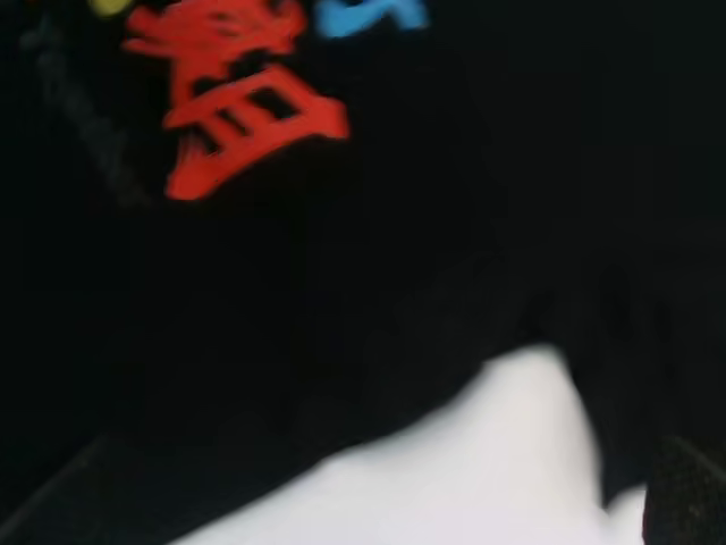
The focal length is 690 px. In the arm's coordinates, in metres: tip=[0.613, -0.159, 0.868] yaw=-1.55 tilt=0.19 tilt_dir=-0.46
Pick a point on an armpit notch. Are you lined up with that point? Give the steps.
Armpit notch: pixel (489, 453)
Going straight down, the gripper lands at: (325, 261)
Offset right in the picture ≈ 0.071 m
Offset up in the picture ≈ -0.086 m
Picture right, in the arm's axes = (cos(yaw), sin(yaw)) = (cos(-1.55), sin(-1.55)) = (0.021, -1.000)
Picture up, in the arm's axes = (-sin(yaw), cos(yaw)) = (1.000, 0.021)
Move = offset right · picture right + offset up · picture up = 0.071 · (0.021, -1.000) + (-0.086) · (1.000, 0.021) = (-0.085, -0.073) m
New position = tip + move = (0.613, -0.159) + (-0.085, -0.073) = (0.528, -0.232) m
Distance to move = √((-0.085)² + (-0.073)²) = 0.112 m
Lined up (within 0.02 m)? 0.112 ≥ 0.02, so no
